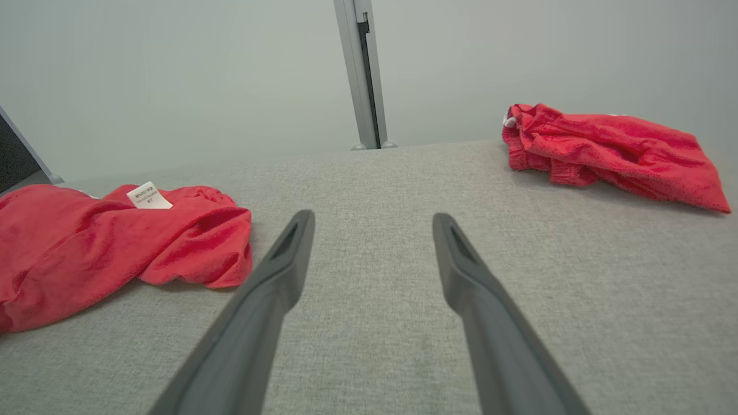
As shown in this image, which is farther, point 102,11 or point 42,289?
point 102,11

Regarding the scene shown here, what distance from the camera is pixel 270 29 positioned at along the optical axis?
58.6 cm

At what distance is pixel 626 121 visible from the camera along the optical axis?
0.24m

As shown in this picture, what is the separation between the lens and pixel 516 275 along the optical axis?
191mm

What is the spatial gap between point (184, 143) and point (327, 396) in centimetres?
80.9

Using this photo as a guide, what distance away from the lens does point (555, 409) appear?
0.166 ft

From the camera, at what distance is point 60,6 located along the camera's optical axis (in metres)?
0.62

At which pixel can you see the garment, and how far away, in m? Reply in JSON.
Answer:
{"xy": [77, 245], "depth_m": 0.209}

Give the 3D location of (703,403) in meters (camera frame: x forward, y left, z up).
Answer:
(0.121, -0.149, -0.087)

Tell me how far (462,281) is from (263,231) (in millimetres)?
221

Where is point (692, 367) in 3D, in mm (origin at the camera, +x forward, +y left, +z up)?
(133, -155, -78)

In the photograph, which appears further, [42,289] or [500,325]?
[42,289]

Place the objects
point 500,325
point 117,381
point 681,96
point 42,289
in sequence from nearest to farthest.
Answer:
point 500,325
point 117,381
point 42,289
point 681,96

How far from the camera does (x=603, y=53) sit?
52.4 centimetres

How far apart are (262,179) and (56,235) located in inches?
7.41

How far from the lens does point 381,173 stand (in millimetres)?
328

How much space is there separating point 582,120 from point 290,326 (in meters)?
0.28

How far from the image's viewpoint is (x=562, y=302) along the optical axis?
172 millimetres
